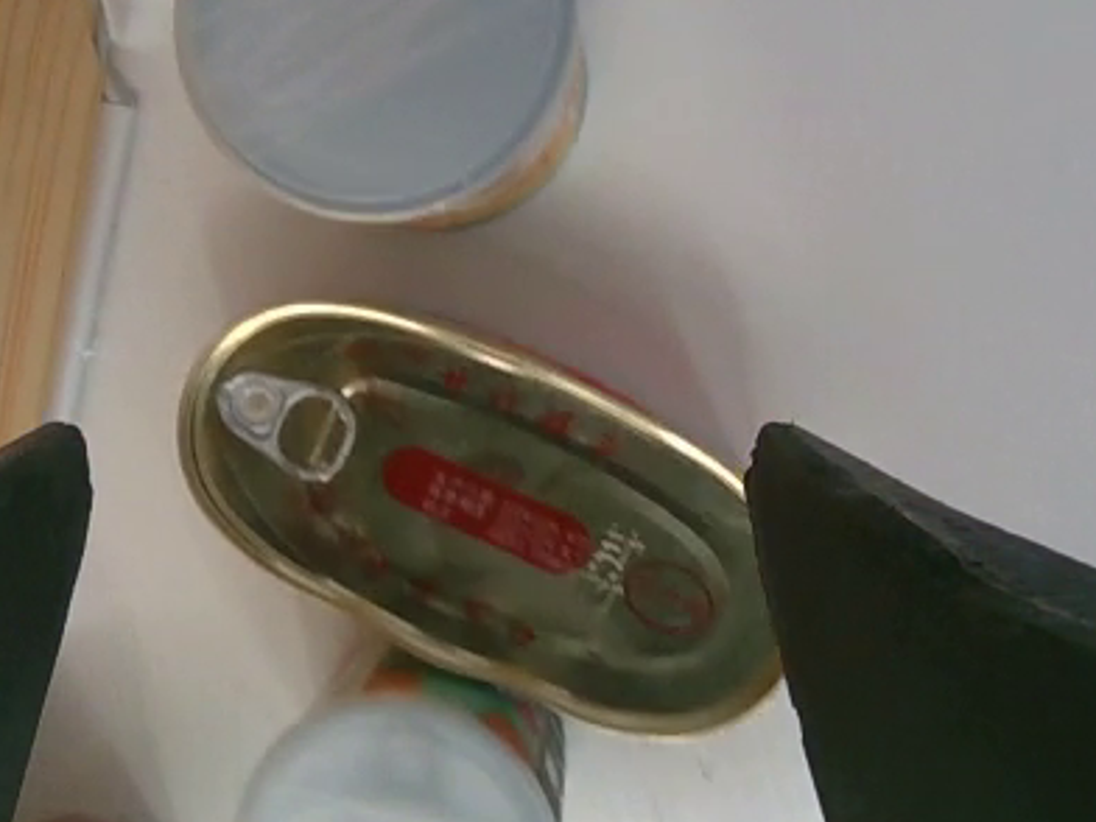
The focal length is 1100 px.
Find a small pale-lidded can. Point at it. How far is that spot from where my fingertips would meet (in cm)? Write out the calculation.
Where the fingertips would meet: pixel (417, 445), depth ≈ 14.9 cm
Small pale-lidded can: pixel (376, 12), depth ≈ 20.0 cm
Ahead = object depth - fingertip depth = 20.0 - 14.9 = 5.1 cm
Right of the fingertips ≈ -0.8 cm
Down from the fingertips ≈ -7.3 cm
Distance = √(ahead² + right² + down²) = √(5.1² + (-0.8)² + (-7.3)²) = 8.9 cm
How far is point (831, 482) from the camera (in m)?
0.121
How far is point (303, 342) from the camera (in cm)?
25.1
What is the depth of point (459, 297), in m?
0.285
